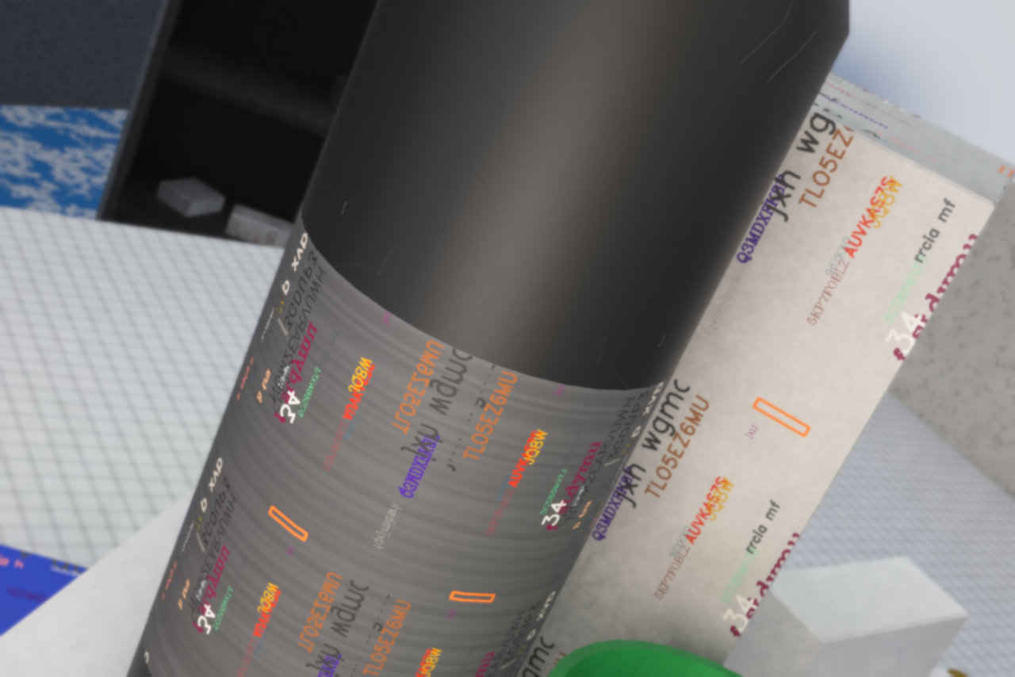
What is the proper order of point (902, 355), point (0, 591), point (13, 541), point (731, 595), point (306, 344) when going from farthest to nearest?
point (13, 541) → point (0, 591) → point (731, 595) → point (902, 355) → point (306, 344)

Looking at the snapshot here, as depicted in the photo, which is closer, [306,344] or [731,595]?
[306,344]

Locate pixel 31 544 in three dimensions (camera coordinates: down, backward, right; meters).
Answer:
(0.121, -0.813, -0.280)

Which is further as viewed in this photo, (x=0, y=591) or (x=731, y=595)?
(x=0, y=591)

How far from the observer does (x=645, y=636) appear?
1.211ft

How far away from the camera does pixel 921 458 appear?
1.521 metres

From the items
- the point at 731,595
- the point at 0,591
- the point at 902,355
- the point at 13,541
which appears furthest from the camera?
the point at 13,541

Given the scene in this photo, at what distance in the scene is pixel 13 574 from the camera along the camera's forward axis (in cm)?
69.7

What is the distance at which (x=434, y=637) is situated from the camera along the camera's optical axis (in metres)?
0.289

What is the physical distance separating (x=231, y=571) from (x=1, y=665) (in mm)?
103

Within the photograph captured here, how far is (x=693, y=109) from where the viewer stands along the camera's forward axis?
0.794ft

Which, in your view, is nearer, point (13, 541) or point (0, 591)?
point (0, 591)

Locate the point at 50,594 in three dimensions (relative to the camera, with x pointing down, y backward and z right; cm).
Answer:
(12.9, -69.4, -23.0)

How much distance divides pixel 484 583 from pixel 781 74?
0.118 meters

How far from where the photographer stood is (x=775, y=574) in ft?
1.148

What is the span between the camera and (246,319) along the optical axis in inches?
46.07

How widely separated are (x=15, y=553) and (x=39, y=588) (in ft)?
0.091

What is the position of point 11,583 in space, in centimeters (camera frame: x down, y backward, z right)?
(12.2, -69.1, -24.8)

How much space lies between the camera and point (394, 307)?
0.261 m

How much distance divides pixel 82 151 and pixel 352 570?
11.938ft

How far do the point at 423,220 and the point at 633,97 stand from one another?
0.147 feet

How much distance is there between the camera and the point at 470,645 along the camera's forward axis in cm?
29.5

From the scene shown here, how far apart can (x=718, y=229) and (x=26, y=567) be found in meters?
0.544
